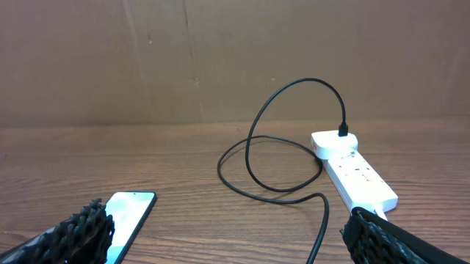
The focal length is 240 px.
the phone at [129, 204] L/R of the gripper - Left.
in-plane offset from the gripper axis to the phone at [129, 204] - Left 15.9cm, down 18.1cm.
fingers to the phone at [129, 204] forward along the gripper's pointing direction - 20.9cm.
